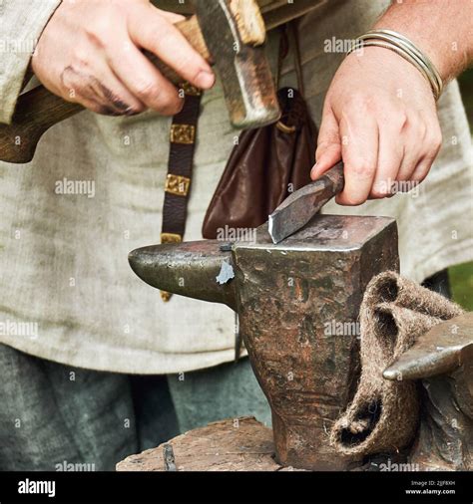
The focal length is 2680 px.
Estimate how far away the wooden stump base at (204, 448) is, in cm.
202.5
